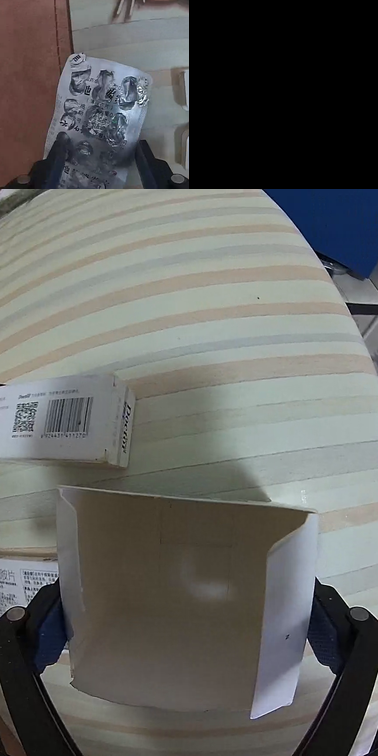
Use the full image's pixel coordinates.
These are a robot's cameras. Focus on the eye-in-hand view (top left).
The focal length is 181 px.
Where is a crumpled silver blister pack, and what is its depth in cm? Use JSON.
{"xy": [101, 103], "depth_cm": 12.4}
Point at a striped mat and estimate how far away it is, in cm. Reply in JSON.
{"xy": [157, 44], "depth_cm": 12.8}
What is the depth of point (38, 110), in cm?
14.0
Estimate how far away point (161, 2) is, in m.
0.13
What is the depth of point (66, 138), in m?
0.13
